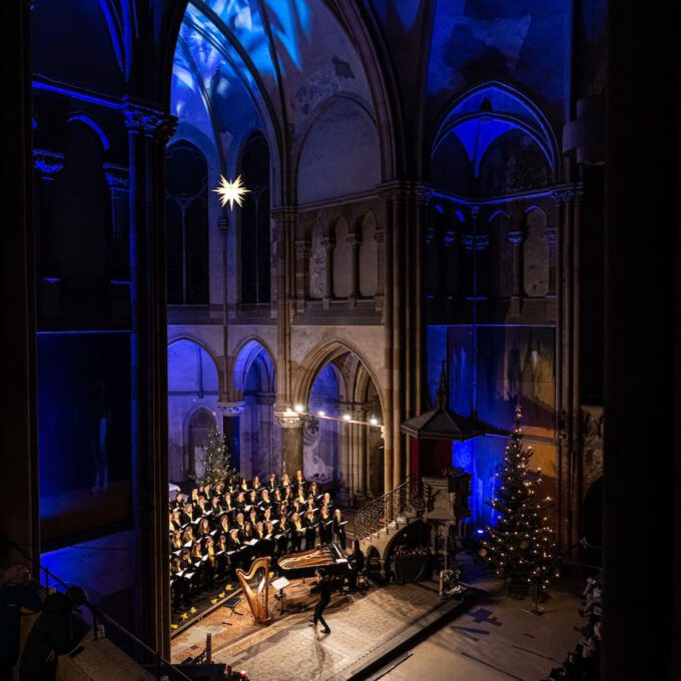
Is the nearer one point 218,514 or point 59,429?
point 59,429

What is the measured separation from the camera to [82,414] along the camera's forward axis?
34.6 ft

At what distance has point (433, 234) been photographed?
1889cm

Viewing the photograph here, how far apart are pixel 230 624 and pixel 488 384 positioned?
10431 mm

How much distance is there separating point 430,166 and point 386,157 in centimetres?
142

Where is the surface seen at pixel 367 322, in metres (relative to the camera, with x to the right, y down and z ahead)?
(0.77, -0.51, 18.17)

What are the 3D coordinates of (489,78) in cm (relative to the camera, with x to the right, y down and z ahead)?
(412, -726, 1741)

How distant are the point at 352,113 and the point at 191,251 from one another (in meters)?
8.35

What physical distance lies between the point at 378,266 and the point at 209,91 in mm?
9418

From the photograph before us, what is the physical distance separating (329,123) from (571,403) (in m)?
10.8

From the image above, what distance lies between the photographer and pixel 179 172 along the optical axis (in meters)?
23.3

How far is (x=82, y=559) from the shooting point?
10375mm

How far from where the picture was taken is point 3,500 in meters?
7.36

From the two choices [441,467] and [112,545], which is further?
[441,467]

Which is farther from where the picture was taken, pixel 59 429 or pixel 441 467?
pixel 441 467

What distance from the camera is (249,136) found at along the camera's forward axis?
21906 mm

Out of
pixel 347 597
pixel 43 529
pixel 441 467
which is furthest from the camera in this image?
pixel 441 467

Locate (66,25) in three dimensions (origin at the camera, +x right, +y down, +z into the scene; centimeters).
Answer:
(-445, -512, 1020)

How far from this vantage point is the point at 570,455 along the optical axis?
16.7 metres

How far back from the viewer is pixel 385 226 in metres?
17.4

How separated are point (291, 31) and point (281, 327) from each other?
348 inches

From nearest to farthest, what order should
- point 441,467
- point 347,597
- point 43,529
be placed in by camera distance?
point 43,529 < point 347,597 < point 441,467

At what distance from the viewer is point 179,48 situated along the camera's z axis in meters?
20.6
